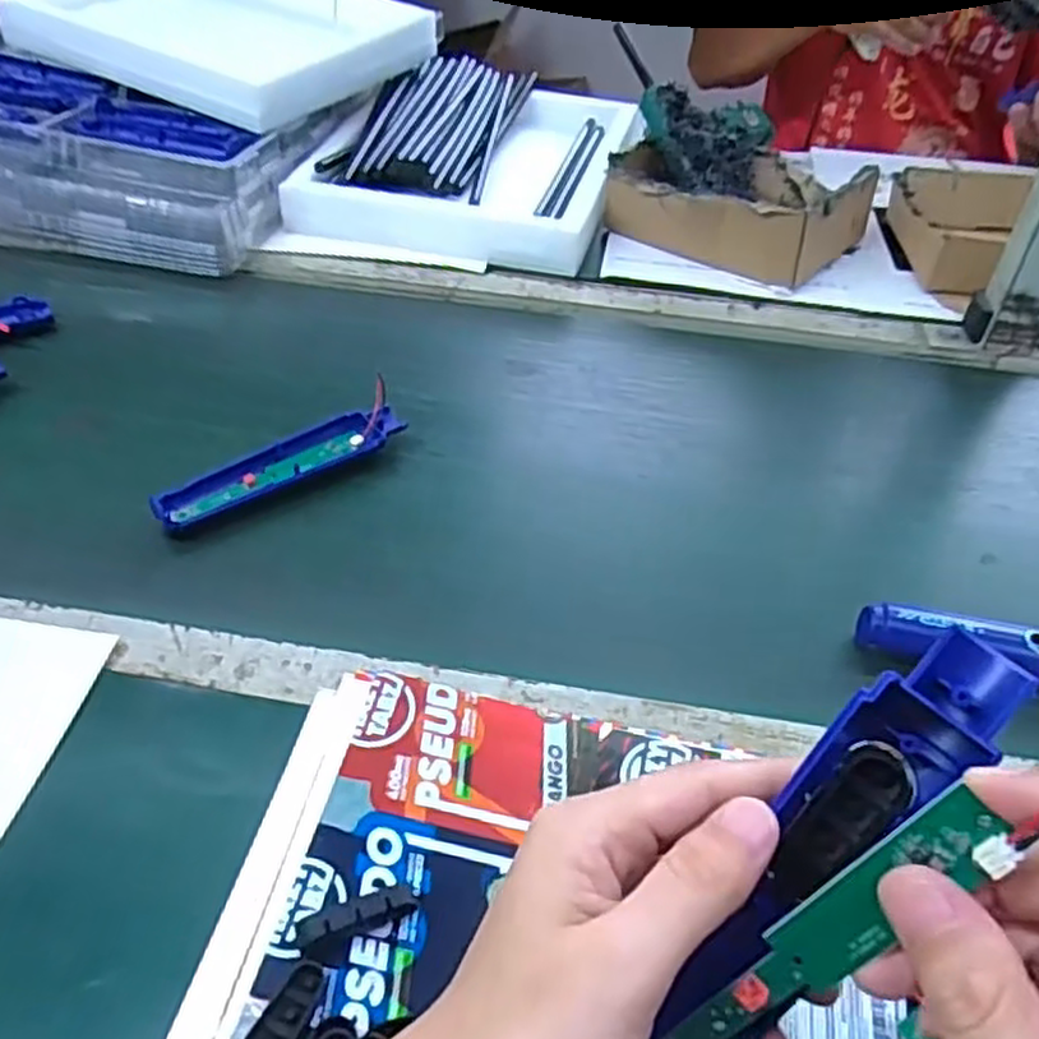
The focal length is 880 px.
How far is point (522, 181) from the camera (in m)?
0.89
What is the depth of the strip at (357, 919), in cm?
35.6
